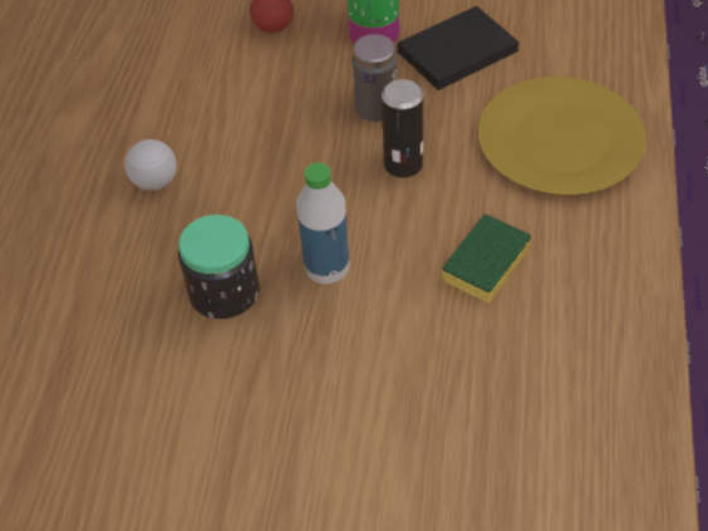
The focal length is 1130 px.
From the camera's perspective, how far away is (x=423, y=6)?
1.734m

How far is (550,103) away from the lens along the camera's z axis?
1581 mm

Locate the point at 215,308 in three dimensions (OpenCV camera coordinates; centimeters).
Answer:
(-16.5, 5.1, 135.2)

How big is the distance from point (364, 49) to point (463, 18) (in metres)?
0.245

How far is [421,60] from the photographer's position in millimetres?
1626

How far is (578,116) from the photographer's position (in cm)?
156.5

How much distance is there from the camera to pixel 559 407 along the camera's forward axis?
4.190 feet

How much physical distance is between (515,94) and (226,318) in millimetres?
533

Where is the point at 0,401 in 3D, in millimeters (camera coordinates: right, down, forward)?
(-408, 157, 1316)

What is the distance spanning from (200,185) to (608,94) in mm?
580

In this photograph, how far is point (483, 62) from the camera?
5.346ft

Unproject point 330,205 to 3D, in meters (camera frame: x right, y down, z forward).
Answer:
(-0.027, -0.070, 1.307)

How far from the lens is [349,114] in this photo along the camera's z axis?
1.591 metres

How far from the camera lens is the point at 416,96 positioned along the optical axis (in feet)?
4.640

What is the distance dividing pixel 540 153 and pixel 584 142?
65mm

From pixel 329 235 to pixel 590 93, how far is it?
48.4 centimetres

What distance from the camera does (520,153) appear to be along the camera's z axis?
5.001ft

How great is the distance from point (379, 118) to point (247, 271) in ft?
1.165
